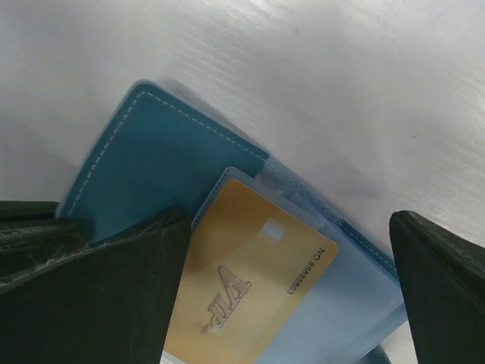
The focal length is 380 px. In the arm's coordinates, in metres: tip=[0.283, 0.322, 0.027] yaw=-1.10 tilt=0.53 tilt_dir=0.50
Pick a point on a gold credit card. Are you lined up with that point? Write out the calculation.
Gold credit card: at (247, 287)
Spot straight below the gripper: (289, 216)
Gap right in the image ≈ -0.017 m
Gap up in the image ≈ -0.032 m
Image right, in the arm's axes = (cos(yaw), sin(yaw)) = (cos(-1.10), sin(-1.10)) = (0.454, -0.891)
Image up, in the arm's axes = (-sin(yaw), cos(yaw)) = (0.891, 0.454)
Move = gap right · image right + gap up · image up = -0.017 · (0.454, -0.891) + (-0.032) · (0.891, 0.454) = (-0.036, 0.001) m
New position = tip + move = (0.283, 0.322) + (-0.036, 0.001) = (0.247, 0.323) m
Distance to move = √((-0.036)² + 0.001²) = 0.036 m
Lined up (within 0.02 m)? 0.036 ≥ 0.02, so no
